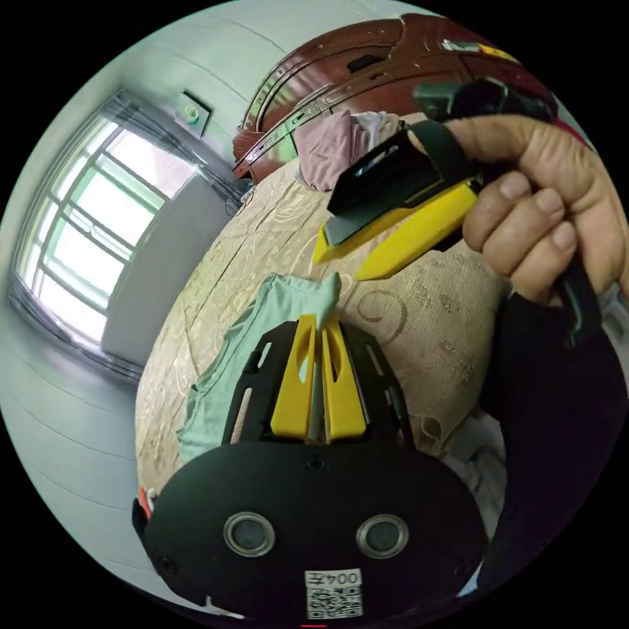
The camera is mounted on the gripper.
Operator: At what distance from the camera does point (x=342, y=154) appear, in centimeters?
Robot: 43.1 centimeters
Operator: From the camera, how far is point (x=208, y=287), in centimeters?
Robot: 90.3 centimeters
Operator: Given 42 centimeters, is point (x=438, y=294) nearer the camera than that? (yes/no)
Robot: yes
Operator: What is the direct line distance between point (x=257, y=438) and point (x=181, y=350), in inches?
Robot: 38.8 inches
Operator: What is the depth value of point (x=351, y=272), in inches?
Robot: 13.8 inches
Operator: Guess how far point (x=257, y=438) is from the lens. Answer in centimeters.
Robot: 5.7 centimeters
